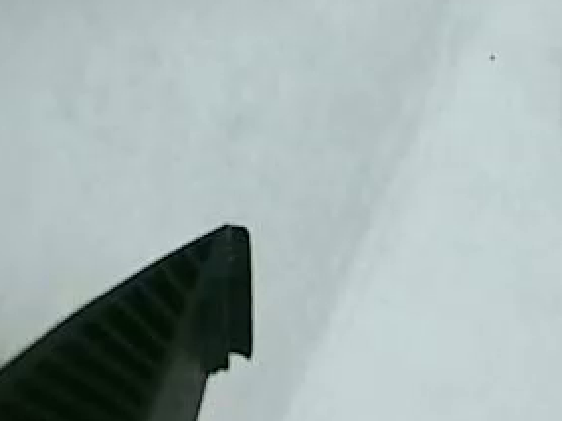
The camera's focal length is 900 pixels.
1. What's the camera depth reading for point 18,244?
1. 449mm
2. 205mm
2
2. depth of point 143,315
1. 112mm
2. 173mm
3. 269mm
1
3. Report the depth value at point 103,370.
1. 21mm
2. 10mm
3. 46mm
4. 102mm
4
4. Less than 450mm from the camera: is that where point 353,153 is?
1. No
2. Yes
2
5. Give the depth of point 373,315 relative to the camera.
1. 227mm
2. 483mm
1
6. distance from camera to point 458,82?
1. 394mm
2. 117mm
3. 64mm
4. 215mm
4
